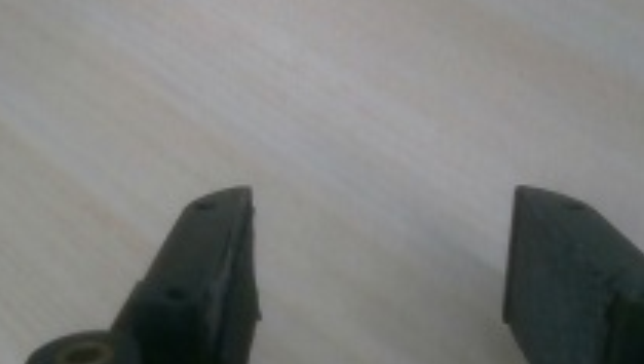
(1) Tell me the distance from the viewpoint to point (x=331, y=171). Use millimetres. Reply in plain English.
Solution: The estimated depth of point (x=331, y=171) from the camera is 137 millimetres.
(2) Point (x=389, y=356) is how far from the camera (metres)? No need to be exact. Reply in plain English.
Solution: The distance from the camera to point (x=389, y=356) is 0.13 metres.
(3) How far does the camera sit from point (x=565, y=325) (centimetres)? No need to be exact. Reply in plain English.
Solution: In this image, the depth of point (x=565, y=325) is roughly 8 centimetres.
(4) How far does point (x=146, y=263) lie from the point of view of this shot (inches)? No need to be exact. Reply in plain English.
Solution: In camera coordinates, point (x=146, y=263) has a depth of 6 inches.
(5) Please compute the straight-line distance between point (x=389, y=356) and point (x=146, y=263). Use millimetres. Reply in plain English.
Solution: The segment joining point (x=389, y=356) and point (x=146, y=263) has a length of 55 millimetres.
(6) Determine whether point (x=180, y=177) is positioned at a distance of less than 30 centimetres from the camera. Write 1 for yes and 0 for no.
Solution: 1
